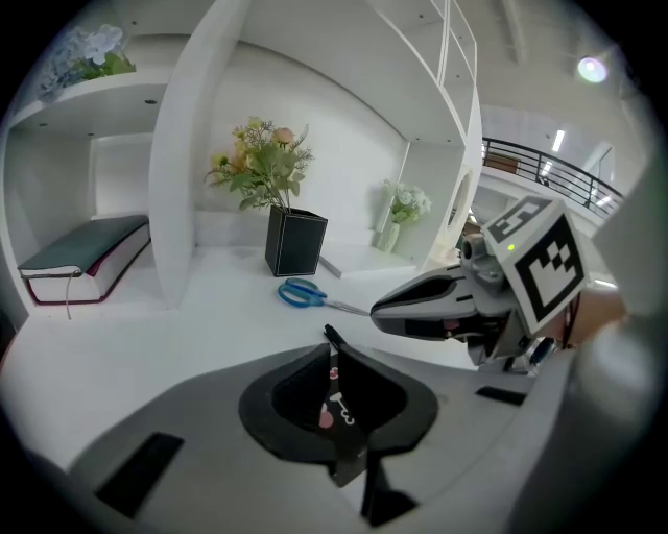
Estimate the distance between the camera and the scissors. In cm, please. Number only. If something is missing from the image, reply N/A.
24.4
i need the depth for the surface at (x=192, y=324)
In cm, please. Number only.
13.8
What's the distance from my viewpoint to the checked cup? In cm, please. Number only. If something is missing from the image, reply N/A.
N/A
